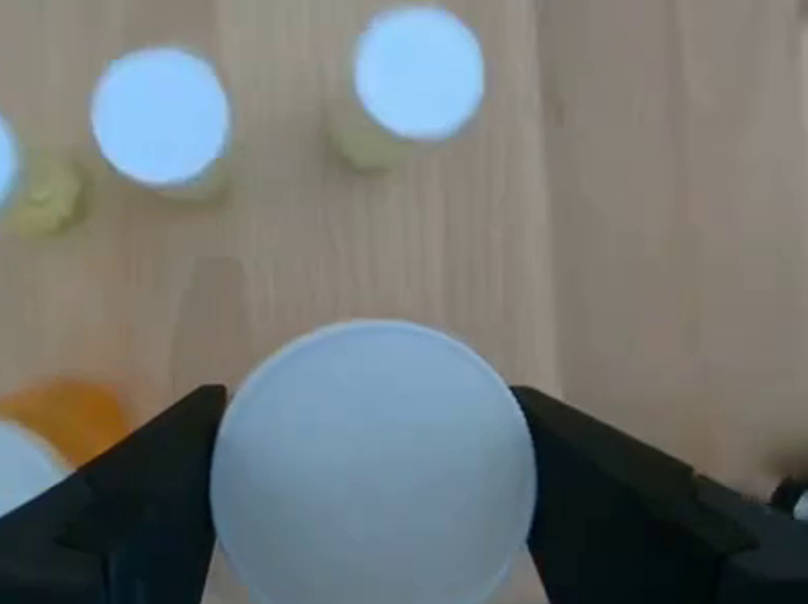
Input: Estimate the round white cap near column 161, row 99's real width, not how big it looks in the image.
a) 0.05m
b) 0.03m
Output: b
